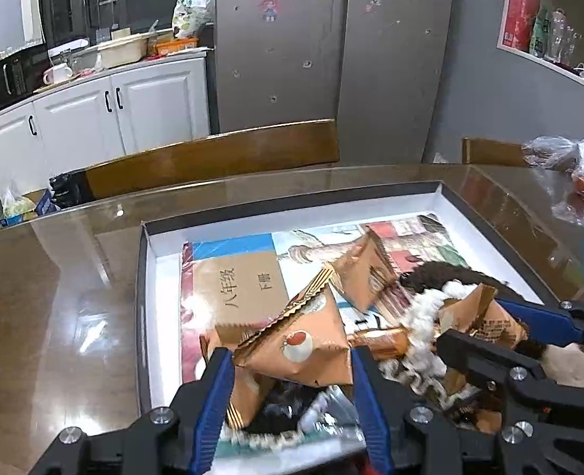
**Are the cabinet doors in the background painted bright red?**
No, the cabinet doors are white.

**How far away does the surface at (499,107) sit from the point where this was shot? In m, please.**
0.926 m.

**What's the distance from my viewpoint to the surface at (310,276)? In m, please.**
0.251 m.

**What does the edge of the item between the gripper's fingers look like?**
Its upper edge has a ridged, zigzag look in a golden colour.

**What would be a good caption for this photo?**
A robot gripper lifts a crinkled brown packet from a bin of assorted items on a shiny table.

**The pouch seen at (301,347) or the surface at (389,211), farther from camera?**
The surface at (389,211).

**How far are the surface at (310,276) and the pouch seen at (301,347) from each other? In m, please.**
0.134 m.

